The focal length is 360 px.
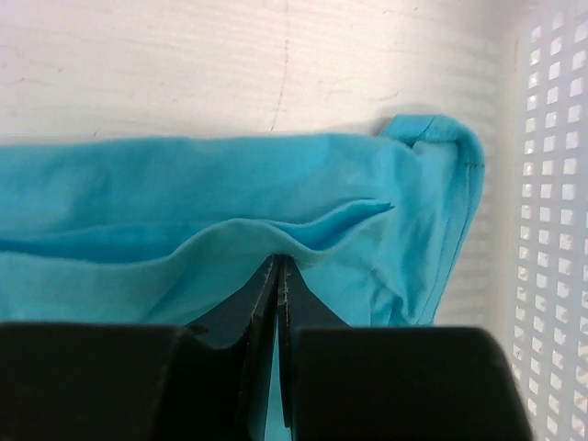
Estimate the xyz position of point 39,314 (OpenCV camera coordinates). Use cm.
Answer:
(-9.9, 3.5, 13.8)

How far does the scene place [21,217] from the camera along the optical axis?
0.136 meters

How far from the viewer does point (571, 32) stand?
15.7cm

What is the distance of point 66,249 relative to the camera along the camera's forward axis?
140 mm

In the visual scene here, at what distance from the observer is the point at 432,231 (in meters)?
0.172

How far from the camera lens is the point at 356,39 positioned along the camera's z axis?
16.9cm

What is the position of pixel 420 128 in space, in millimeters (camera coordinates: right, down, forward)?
(60, -47, 171)

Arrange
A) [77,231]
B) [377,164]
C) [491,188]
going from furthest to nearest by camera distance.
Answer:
[491,188], [377,164], [77,231]

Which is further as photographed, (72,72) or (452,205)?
(452,205)

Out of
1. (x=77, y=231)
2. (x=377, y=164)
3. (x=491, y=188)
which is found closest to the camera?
(x=77, y=231)

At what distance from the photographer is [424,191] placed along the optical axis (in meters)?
0.170

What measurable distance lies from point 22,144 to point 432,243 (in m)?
0.180

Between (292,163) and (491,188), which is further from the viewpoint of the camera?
(491,188)

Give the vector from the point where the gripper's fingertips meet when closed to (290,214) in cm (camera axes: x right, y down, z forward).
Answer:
(0.5, -2.2, 1.2)

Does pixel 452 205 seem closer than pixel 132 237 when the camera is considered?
No

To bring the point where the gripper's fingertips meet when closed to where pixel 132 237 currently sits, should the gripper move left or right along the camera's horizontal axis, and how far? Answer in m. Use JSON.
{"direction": "left", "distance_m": 0.059}

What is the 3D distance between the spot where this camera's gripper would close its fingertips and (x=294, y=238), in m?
0.015

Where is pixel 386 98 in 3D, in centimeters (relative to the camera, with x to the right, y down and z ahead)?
(4.5, -6.3, 17.6)

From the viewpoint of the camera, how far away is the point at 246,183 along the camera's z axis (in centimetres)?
15.7

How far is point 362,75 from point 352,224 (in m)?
0.072

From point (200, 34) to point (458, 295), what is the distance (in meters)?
0.184

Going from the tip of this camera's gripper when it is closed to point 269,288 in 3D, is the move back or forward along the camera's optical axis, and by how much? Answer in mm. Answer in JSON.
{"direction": "back", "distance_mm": 41}

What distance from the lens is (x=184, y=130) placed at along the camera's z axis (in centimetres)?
15.4

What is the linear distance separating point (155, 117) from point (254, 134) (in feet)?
0.139

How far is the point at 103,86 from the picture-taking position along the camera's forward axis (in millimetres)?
145

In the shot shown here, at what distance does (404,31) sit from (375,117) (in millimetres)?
44

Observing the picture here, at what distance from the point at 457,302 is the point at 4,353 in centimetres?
20.6
